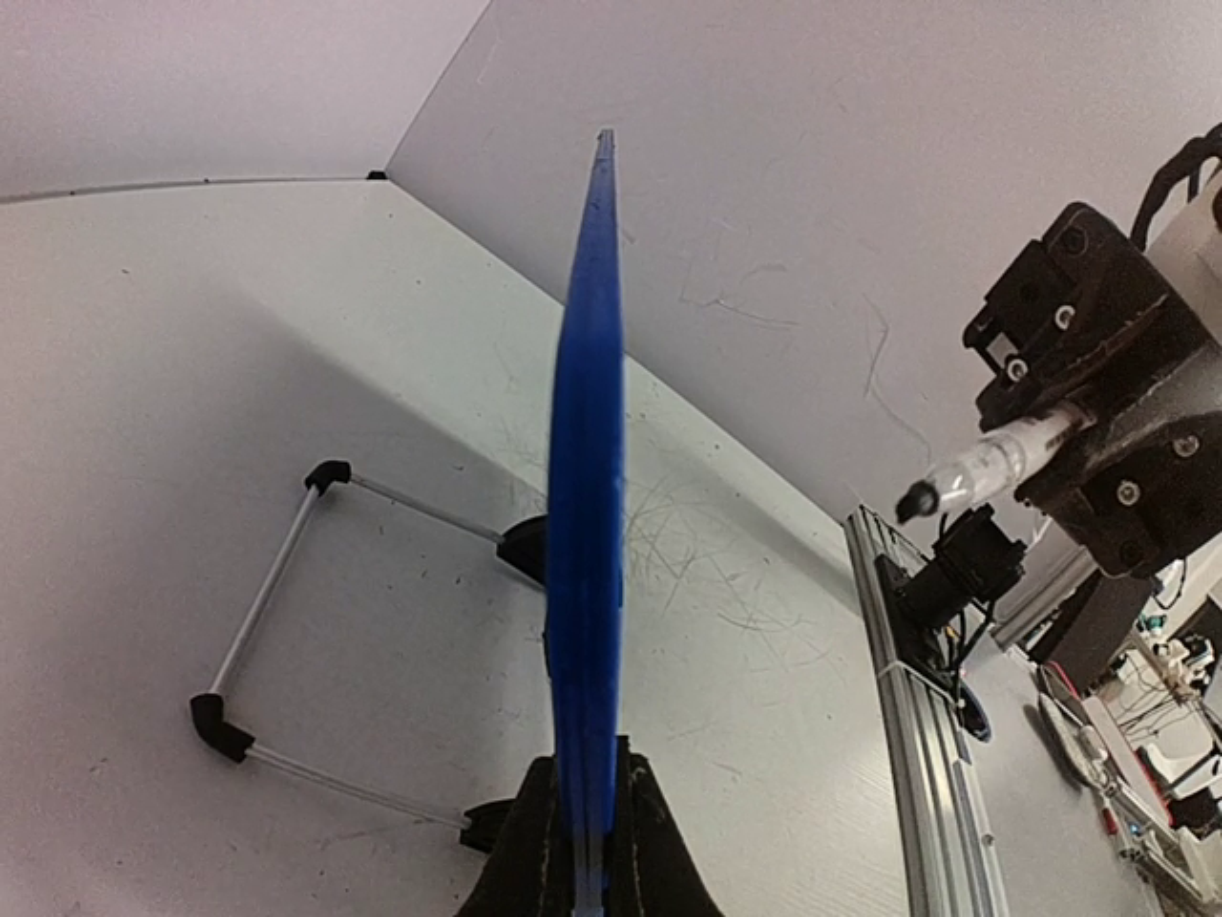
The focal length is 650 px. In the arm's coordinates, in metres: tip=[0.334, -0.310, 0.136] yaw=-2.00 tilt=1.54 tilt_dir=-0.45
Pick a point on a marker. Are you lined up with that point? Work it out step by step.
Marker: at (1016, 449)
Going straight down, the gripper lands: below the image
Gap right in the image ≈ 0.030 m
Gap up in the image ≈ 0.018 m
Image right, in the arm's axes = (cos(yaw), sin(yaw)) = (cos(-2.00), sin(-2.00)) = (-0.416, -0.909)
Image up, in the arm's axes = (-sin(yaw), cos(yaw)) = (0.909, -0.416)
Move = gap right * image right + gap up * image up = 0.030 * (-0.416, -0.909) + 0.018 * (0.909, -0.416) = (0.004, -0.035) m
New position = tip + move = (0.334, -0.310) + (0.004, -0.035) = (0.338, -0.345) m
Length of the move = sqrt(0.004^2 + (-0.035)^2) = 0.035 m
Lined up (within 0.02 m)? 0.035 >= 0.02, so no
